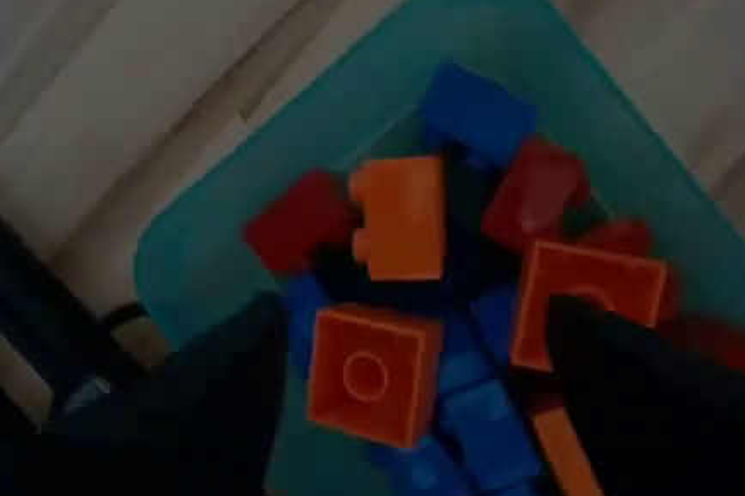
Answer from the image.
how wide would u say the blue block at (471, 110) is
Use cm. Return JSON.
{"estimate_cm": 1.9}

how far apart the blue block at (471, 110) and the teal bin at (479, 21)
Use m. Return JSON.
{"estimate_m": 0.025}

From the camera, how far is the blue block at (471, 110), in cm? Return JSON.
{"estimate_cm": 16.3}

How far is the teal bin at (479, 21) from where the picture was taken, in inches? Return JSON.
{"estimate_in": 5.9}

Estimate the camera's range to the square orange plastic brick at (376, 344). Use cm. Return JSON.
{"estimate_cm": 15.5}

